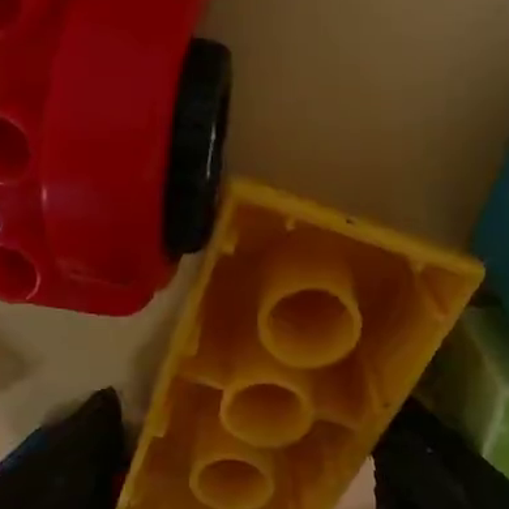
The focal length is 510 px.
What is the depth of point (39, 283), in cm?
6.9
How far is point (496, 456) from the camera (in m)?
0.068
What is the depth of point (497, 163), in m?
0.080
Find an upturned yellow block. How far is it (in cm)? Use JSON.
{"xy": [268, 411], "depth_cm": 8.1}
